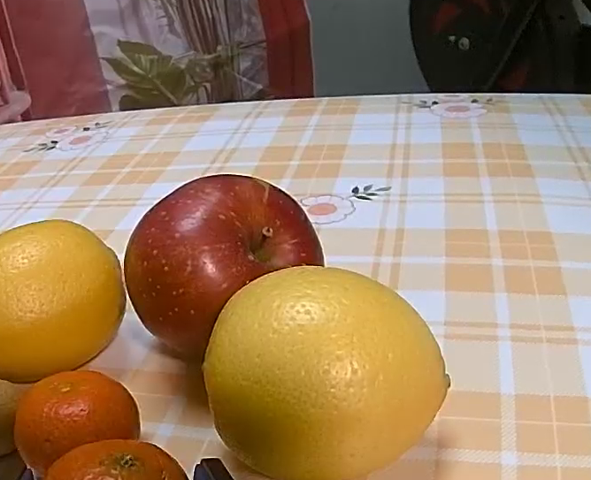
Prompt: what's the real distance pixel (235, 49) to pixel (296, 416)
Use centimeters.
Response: 91.8 cm.

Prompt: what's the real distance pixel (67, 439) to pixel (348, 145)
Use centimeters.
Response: 26.7 cm.

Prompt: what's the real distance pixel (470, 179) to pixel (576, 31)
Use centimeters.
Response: 98.9 cm.

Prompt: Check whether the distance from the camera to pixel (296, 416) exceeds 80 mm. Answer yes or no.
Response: Yes.

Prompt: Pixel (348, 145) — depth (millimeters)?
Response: 389 mm.

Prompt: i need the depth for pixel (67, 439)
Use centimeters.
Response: 16.5 cm.

